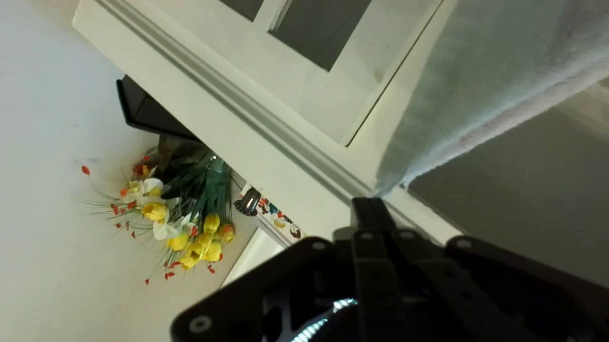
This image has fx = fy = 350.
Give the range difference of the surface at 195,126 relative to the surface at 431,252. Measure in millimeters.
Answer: 371 mm
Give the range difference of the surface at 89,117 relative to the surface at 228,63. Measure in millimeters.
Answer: 287 mm
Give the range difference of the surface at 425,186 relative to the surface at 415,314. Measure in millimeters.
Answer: 306 mm
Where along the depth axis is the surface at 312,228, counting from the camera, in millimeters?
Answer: 409 mm
